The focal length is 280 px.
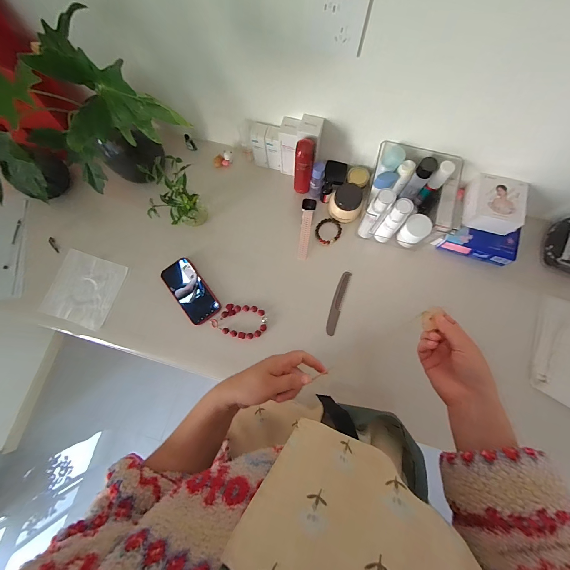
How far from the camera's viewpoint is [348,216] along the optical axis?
722 mm

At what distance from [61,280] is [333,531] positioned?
2.655ft

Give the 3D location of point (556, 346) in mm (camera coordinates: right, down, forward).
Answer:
(610, 139, 637)

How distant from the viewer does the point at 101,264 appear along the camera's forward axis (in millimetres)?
726

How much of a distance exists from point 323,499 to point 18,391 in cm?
159.2

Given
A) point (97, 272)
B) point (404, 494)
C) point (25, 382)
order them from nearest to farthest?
point (404, 494)
point (97, 272)
point (25, 382)

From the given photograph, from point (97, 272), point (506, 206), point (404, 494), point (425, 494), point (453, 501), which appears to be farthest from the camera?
point (97, 272)

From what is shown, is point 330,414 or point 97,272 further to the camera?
point 97,272

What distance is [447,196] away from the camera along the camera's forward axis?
0.64 m

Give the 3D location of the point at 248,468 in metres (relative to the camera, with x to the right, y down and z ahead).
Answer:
(-0.038, 0.191, 0.295)

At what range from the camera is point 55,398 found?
56.94 inches

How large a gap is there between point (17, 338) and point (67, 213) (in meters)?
0.69

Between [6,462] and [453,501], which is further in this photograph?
[6,462]

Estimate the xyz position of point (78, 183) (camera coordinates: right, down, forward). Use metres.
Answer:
(-0.571, -0.281, 0.785)

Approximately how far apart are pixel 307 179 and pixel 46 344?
136.2 cm

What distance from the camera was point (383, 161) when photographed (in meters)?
0.63

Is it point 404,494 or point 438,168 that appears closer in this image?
point 404,494

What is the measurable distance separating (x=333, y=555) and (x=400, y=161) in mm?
653

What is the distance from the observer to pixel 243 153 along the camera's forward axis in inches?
30.19

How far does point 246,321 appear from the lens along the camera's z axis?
0.68 metres

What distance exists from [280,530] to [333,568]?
0.05 meters

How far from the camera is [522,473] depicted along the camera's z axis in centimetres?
30.1

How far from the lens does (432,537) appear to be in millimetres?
243
